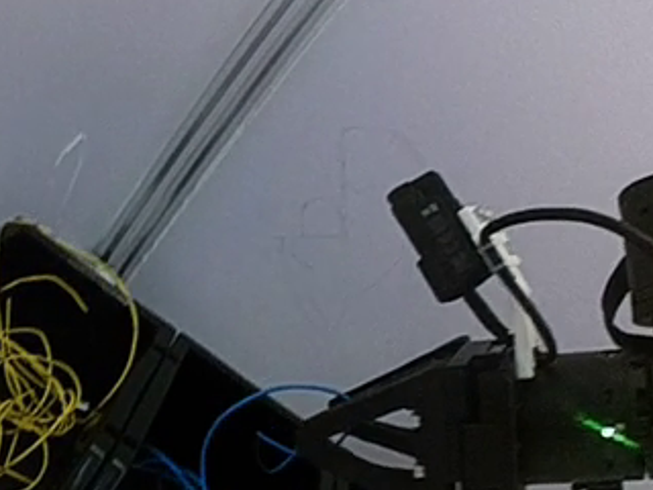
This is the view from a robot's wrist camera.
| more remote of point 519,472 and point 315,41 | point 315,41 |
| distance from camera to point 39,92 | 0.46 meters |
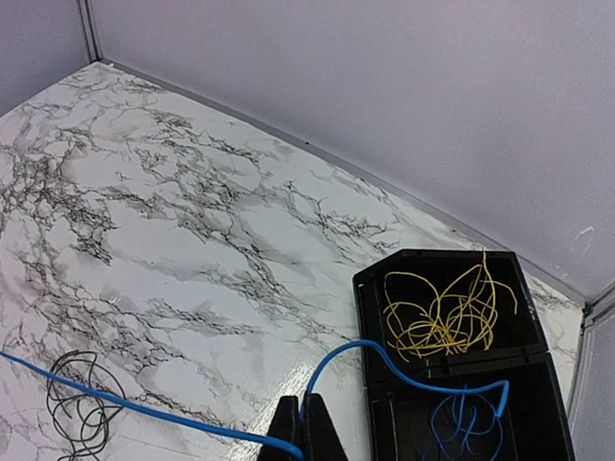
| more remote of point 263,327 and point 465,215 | point 465,215 |
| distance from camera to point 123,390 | 0.30 meters |
